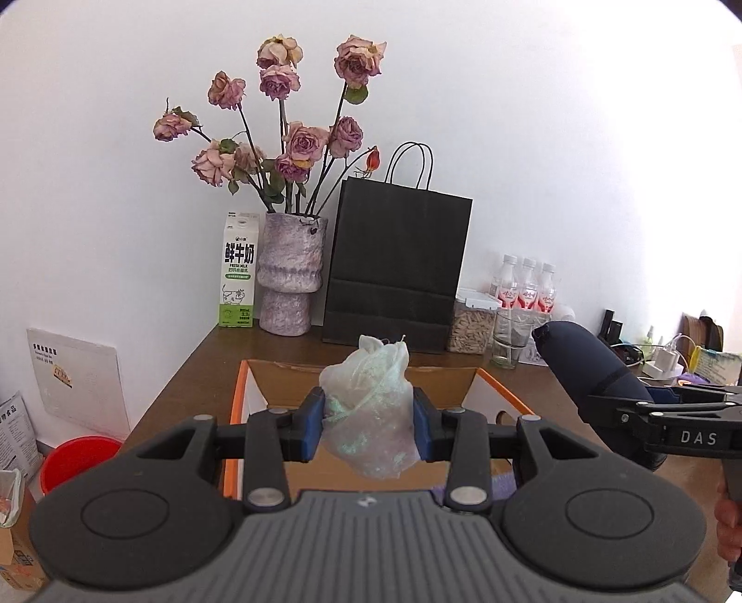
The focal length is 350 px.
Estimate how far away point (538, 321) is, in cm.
79.3
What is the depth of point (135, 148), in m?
0.64
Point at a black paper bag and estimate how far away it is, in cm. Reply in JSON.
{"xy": [398, 247], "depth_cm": 66.4}
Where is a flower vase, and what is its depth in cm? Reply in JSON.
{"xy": [290, 260], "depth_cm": 63.2}
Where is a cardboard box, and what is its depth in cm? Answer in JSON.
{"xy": [266, 384], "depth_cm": 41.8}
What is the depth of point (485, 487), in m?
0.06
